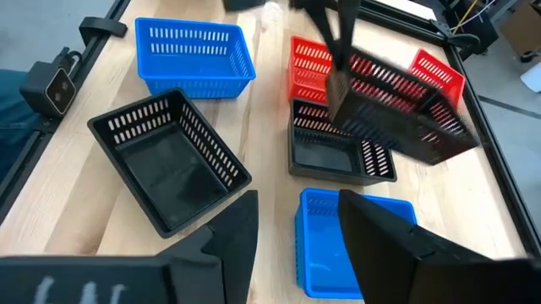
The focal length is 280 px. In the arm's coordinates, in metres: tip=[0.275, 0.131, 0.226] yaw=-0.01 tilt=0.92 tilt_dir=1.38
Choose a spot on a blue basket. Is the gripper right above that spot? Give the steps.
Blue basket: pixel (194, 59)
Spot straight below the gripper: (233, 276)
Offset right in the image ≈ -0.089 m
Offset up in the image ≈ 0.317 m
Image right, in the arm's axes = (cos(yaw), sin(yaw)) = (cos(-0.01), sin(-0.01)) = (1.000, -0.010)
Image up, in the arm's axes = (-sin(yaw), cos(yaw)) = (0.010, 1.000)
Move = offset right × image right + offset up × image up = -0.089 × (1.000, -0.010) + 0.317 × (0.010, 1.000) = (-0.086, 0.318) m
Target = tip + move = (0.275, 0.131) + (-0.086, 0.318) = (0.189, 0.449) m
Length of the move = √((-0.086)² + 0.318²) = 0.329 m
Lined up (within 0.02 m)? 0.329 ≥ 0.02, so no
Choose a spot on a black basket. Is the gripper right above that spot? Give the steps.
Black basket: pixel (335, 157)
Spot straight below the gripper: (233, 276)
Offset right in the image ≈ 0.144 m
Offset up in the image ≈ 0.176 m
Image right, in the arm's axes = (cos(yaw), sin(yaw)) = (cos(-0.01), sin(-0.01)) = (1.000, -0.010)
Image up, in the arm's axes = (-sin(yaw), cos(yaw)) = (0.010, 1.000)
Move = offset right × image right + offset up × image up = 0.144 × (1.000, -0.010) + 0.176 × (0.010, 1.000) = (0.146, 0.175) m
Target = tip + move = (0.275, 0.131) + (0.146, 0.175) = (0.421, 0.306) m
Length of the move = √(0.146² + 0.175²) = 0.228 m
Lined up (within 0.02 m)? 0.228 ≥ 0.02, so no
